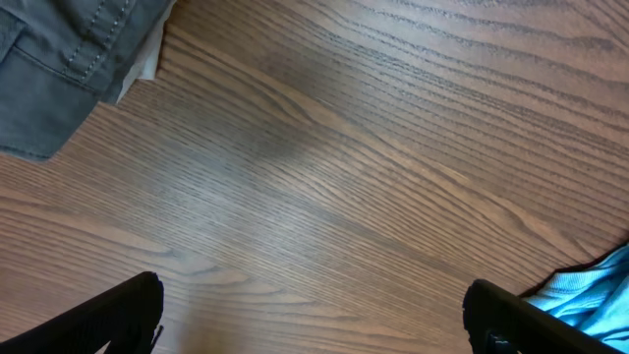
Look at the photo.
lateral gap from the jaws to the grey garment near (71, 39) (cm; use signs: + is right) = -9.1
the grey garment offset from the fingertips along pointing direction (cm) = 5.9
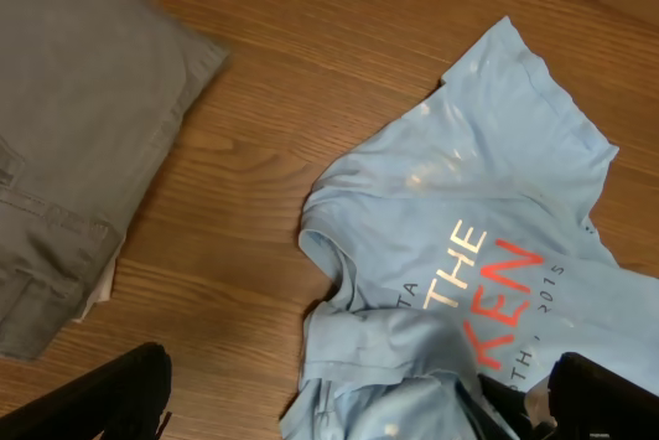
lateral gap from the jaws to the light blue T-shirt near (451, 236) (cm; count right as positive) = 8.4
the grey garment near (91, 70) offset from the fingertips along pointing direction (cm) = 21.1
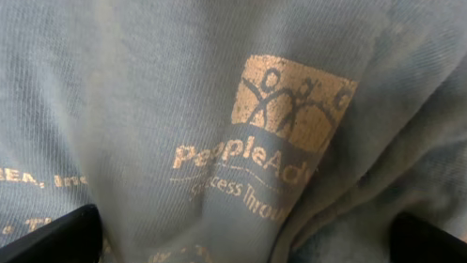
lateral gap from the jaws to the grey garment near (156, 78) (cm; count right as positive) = -2.2
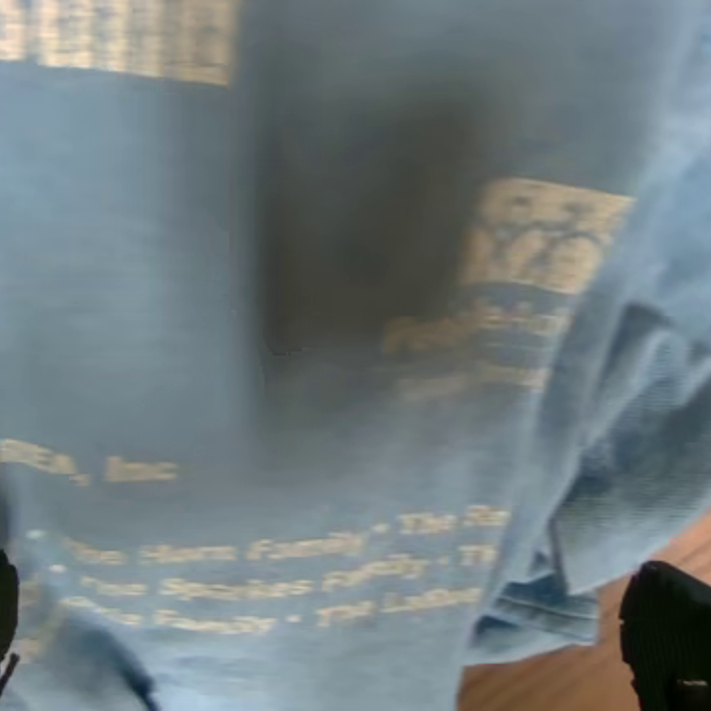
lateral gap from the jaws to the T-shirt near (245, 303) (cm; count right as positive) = -1.0
